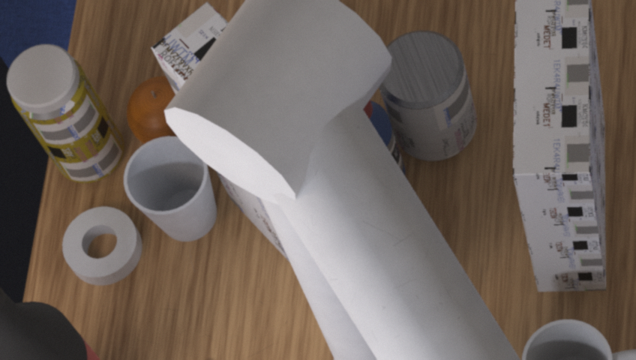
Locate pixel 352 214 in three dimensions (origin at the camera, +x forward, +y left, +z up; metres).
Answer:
(1.069, -0.018, -0.019)

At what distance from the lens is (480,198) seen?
1.733 m

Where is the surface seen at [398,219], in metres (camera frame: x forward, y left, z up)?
(1.075, -0.043, -0.021)

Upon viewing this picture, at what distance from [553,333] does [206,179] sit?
32.0 centimetres

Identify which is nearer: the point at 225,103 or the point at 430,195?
the point at 225,103

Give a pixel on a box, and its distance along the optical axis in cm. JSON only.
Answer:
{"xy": [560, 143], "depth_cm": 148.2}

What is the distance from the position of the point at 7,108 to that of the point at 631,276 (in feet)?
3.730

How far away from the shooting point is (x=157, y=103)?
176.0 centimetres

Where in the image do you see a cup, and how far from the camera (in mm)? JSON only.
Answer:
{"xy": [170, 187], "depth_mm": 1772}

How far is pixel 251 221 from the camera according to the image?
176.1 cm

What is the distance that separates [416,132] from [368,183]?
634 mm

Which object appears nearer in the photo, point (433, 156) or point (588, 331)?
point (588, 331)

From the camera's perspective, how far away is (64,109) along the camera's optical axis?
5.529 ft

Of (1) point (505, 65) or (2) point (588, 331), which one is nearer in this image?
(2) point (588, 331)

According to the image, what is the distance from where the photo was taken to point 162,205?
1775mm

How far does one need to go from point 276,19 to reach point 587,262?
2.047ft

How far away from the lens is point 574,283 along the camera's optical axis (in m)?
1.665

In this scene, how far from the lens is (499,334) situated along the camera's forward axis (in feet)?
3.594

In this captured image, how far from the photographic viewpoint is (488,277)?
5.579 feet
